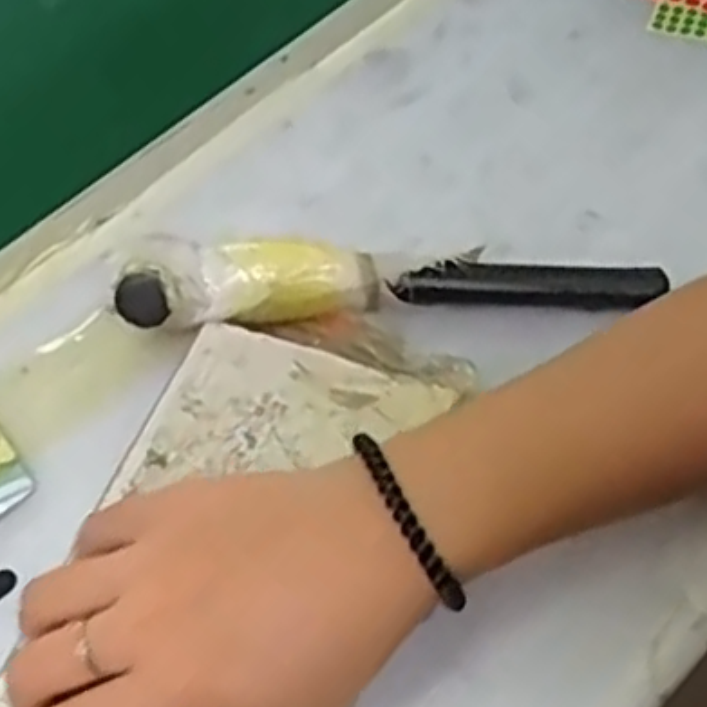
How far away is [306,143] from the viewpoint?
0.507 meters

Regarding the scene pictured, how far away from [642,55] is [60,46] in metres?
0.323

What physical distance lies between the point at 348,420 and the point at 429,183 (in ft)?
0.481

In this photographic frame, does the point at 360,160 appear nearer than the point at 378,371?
No

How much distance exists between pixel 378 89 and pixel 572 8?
0.113m

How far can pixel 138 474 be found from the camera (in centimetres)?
39.1

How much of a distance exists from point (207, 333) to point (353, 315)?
0.197 feet

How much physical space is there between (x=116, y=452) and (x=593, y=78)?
291 millimetres

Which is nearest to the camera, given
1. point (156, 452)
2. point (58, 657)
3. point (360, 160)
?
point (58, 657)

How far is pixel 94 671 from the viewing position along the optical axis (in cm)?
29.7

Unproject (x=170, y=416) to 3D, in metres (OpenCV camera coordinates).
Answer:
(-0.070, 0.025, 0.401)

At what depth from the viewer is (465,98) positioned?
0.512m

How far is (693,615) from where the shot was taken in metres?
0.363

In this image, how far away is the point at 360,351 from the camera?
0.414 meters

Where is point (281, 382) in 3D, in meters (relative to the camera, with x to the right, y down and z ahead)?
(-0.028, 0.012, 0.407)

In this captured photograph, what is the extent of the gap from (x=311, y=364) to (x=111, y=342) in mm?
93

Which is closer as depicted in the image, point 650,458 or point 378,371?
point 650,458

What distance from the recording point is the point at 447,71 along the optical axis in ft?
1.701

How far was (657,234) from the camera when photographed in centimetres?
47.2

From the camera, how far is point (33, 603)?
0.314 metres

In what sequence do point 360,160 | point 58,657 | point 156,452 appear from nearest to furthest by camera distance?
point 58,657 → point 156,452 → point 360,160

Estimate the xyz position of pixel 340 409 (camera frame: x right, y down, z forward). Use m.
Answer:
(-0.005, 0.022, 0.397)

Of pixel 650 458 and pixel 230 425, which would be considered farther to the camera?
pixel 230 425
